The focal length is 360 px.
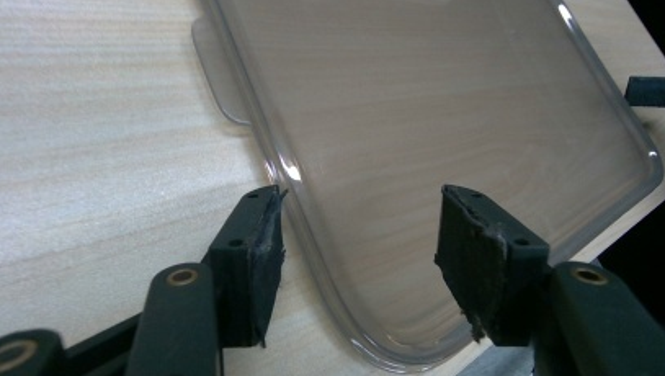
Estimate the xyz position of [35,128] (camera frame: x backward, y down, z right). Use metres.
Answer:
(-0.095, -0.016, -0.080)

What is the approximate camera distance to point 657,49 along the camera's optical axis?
44.4cm

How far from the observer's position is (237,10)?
0.14 meters

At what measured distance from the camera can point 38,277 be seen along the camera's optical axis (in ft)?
0.28

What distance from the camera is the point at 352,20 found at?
0.17 metres

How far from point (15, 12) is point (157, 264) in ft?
0.28

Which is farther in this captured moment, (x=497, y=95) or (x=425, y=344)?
(x=497, y=95)

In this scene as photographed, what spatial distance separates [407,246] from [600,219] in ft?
0.53

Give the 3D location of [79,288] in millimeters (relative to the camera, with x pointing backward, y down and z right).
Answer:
(-87, 25, -63)

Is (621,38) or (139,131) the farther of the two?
(621,38)

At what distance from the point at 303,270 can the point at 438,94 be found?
0.12 m

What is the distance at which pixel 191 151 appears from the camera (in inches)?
4.45

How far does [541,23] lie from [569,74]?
0.162 feet

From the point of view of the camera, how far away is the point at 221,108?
0.405ft

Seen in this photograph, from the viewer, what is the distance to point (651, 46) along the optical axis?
1.428ft

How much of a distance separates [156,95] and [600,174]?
0.903 feet

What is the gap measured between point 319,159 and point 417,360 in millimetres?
77

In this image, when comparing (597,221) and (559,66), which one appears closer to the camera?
(597,221)

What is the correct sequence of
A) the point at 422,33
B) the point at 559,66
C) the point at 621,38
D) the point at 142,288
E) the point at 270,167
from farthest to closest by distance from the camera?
the point at 621,38 → the point at 559,66 → the point at 422,33 → the point at 270,167 → the point at 142,288

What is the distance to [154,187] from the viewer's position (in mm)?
104

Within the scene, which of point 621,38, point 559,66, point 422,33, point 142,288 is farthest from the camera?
point 621,38

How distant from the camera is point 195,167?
0.367ft

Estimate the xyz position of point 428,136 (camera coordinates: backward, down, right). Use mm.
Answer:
(-172, -25, 47)
